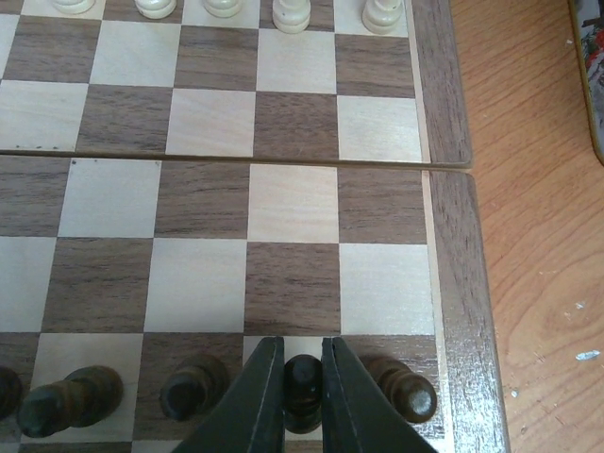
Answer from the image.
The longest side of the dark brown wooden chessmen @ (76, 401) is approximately 2.7 centimetres.
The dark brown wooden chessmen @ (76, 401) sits 8.9 centimetres from the camera.
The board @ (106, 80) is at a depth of 13.5 centimetres.
